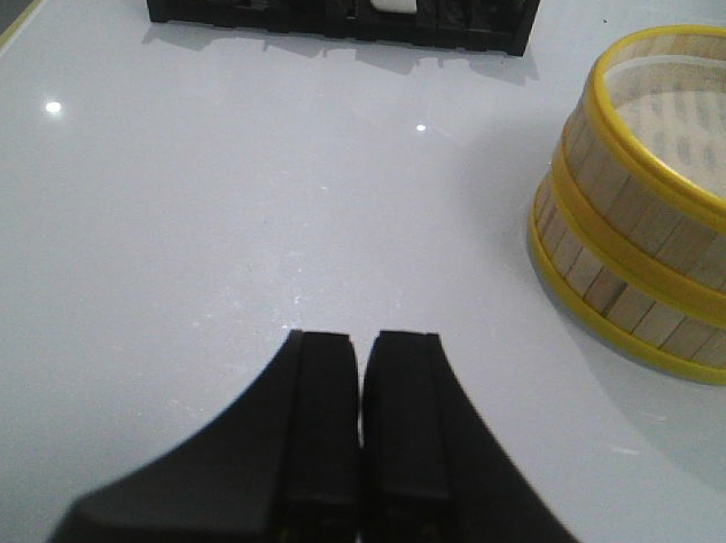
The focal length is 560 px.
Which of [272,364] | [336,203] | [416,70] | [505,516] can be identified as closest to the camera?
[505,516]

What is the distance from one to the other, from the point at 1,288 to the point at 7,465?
124mm

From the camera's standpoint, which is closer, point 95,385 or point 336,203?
point 95,385

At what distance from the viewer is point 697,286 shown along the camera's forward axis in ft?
1.035

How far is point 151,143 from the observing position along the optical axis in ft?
1.543

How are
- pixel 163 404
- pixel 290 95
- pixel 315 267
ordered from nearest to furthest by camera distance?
pixel 163 404 → pixel 315 267 → pixel 290 95

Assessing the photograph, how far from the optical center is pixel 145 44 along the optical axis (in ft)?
1.858

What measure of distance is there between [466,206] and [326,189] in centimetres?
11.4

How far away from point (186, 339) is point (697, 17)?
0.741 metres

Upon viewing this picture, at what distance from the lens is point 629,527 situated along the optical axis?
0.309 m

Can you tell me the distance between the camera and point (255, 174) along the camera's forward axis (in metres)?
0.456

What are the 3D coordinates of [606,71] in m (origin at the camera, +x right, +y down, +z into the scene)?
(0.148, -0.122, 0.339)

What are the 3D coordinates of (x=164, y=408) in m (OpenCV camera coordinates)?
(-0.113, 0.078, 0.327)

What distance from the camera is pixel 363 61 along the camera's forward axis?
0.579m

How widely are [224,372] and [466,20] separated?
470 millimetres

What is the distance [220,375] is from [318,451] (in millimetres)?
276

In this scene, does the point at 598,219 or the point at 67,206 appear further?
the point at 67,206

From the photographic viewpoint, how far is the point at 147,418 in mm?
323

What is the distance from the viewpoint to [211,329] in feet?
1.190

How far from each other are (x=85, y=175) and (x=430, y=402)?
1.398 feet

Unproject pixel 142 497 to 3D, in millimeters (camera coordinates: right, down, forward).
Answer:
(-26, 26, 67)

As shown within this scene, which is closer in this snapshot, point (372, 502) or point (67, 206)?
point (372, 502)

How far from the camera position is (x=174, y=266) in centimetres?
39.1
